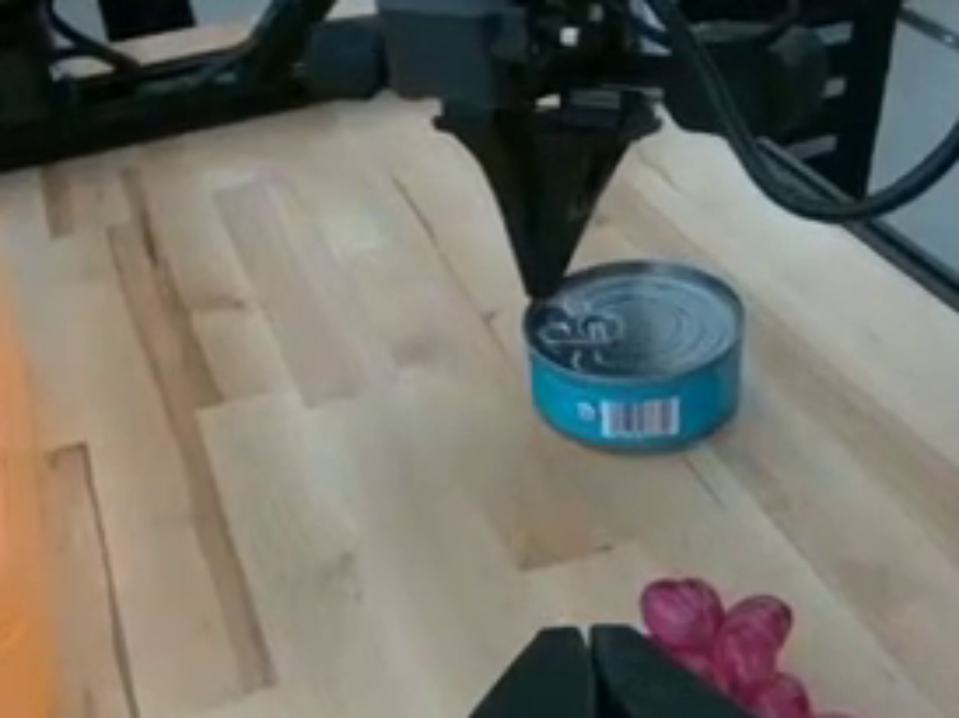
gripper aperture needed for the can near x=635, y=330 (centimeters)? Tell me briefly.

The physical width of the can near x=635, y=330 comes out to 7.8 centimeters.

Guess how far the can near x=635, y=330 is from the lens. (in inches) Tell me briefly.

Measured from the camera, the can near x=635, y=330 is 17.3 inches away.

